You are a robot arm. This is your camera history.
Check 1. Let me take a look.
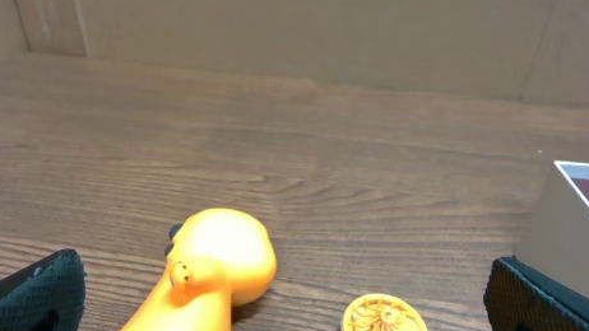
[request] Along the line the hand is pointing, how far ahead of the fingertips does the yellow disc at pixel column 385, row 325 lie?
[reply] 0.098 m
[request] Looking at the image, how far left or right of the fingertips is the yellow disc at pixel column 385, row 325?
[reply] right: 0.058 m
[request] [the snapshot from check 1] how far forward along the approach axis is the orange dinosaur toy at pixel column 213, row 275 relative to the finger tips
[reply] 0.092 m
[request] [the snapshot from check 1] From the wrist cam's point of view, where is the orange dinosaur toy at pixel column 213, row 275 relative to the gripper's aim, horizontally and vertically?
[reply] left: 0.040 m and down: 0.097 m
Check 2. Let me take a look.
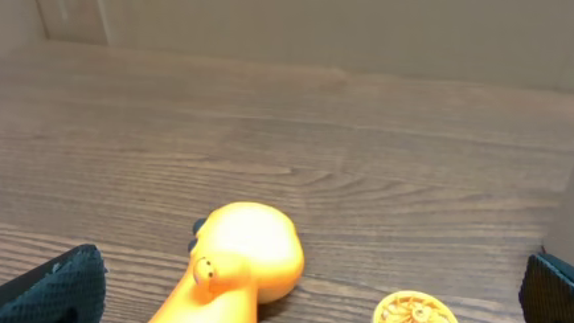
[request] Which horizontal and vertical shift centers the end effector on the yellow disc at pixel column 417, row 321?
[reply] right: 0.059 m and down: 0.145 m
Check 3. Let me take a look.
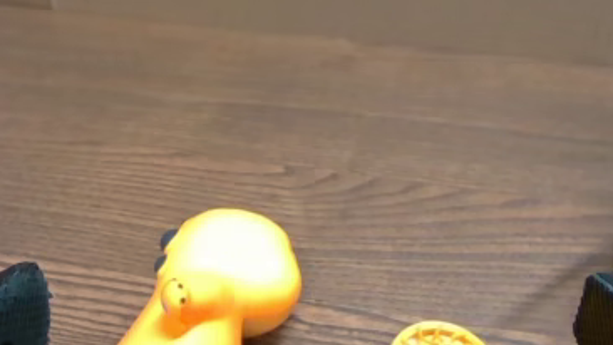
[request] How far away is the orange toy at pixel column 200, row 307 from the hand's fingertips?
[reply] 0.133 m
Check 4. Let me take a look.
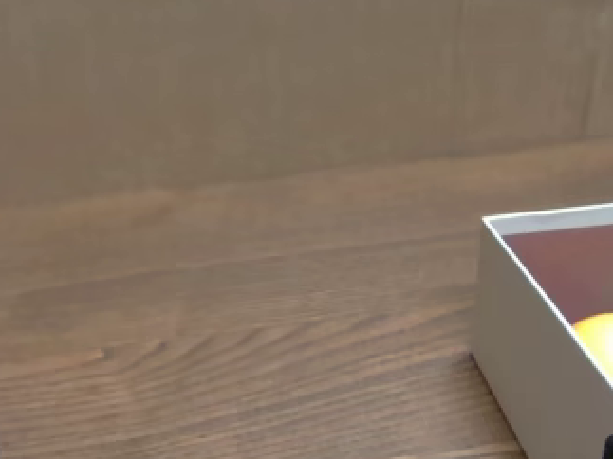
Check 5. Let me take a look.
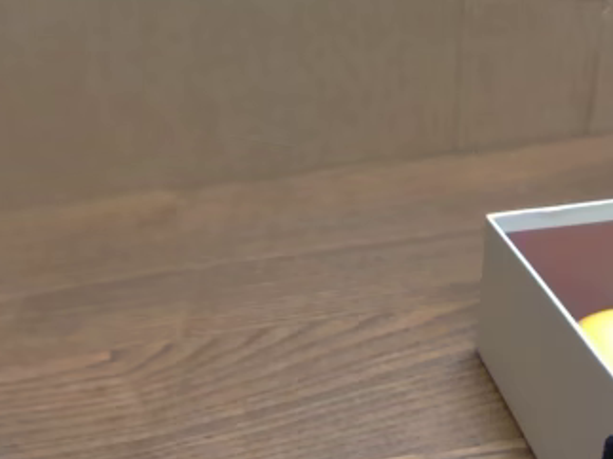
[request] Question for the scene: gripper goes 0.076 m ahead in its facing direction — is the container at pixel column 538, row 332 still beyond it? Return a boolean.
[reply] true
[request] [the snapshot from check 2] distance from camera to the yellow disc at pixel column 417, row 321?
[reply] 0.249 m
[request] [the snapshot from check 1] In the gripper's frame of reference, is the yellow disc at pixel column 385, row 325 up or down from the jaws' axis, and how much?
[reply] down: 0.143 m
